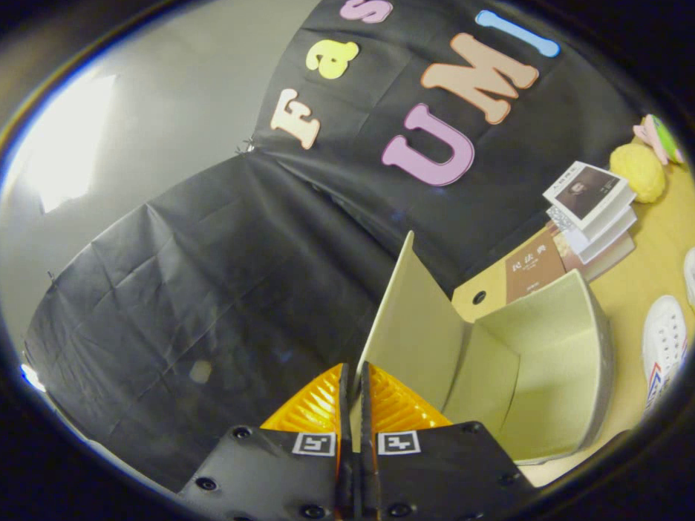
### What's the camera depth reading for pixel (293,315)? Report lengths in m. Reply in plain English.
I'd estimate 0.793 m.

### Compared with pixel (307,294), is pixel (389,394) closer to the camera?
Yes

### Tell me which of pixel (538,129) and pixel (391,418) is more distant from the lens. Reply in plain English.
Pixel (538,129), it's more distant.

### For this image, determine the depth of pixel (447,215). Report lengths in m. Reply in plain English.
It's 0.947 m away.

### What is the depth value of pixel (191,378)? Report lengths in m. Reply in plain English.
I'd estimate 0.546 m.

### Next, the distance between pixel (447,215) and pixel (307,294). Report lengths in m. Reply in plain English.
Looks like 0.670 m.

